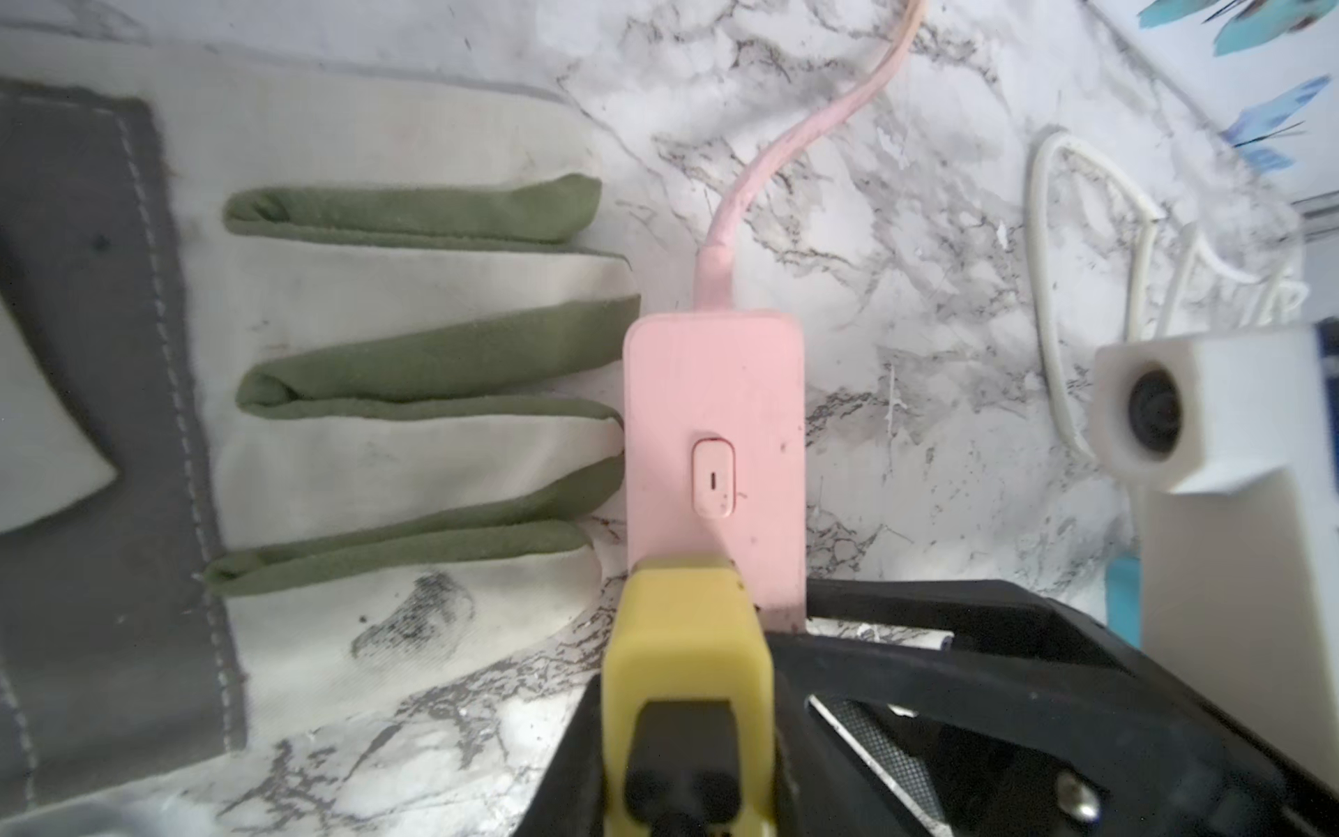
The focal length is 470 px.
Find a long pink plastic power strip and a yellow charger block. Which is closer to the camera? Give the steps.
Long pink plastic power strip: at (797, 141), depth ≈ 15.8 cm
Yellow charger block: at (685, 643), depth ≈ 6.7 cm
Depths: 6.7 < 15.8
Closer to the camera: yellow charger block
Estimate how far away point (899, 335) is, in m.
0.206
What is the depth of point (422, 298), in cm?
11.3
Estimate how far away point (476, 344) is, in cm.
11.8
